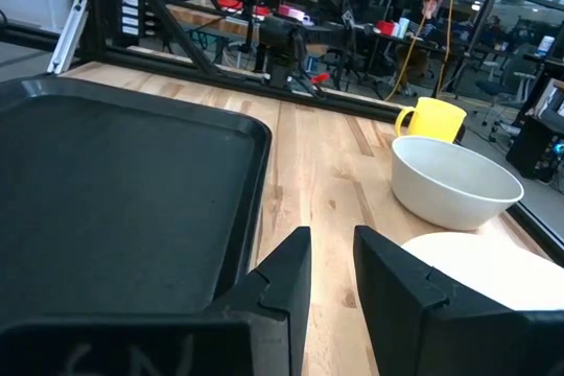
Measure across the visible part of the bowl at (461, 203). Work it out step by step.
True size ≈ 13.0 cm
Edges: (392, 162), (505, 209)
Apparent size = √((505 − 392)² + (209 − 162)²) = 122 px
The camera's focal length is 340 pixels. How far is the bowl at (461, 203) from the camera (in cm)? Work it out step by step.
Depth = focal length × true size / apparent size = 340 × 13.0 / 122 = 36.2 cm
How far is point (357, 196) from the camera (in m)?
0.438
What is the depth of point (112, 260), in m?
0.262
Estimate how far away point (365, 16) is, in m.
4.130
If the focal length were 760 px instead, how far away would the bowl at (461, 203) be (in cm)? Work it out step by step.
Depth = focal length × true size / apparent size = 760 × 13.0 / 122 = 81.0 cm
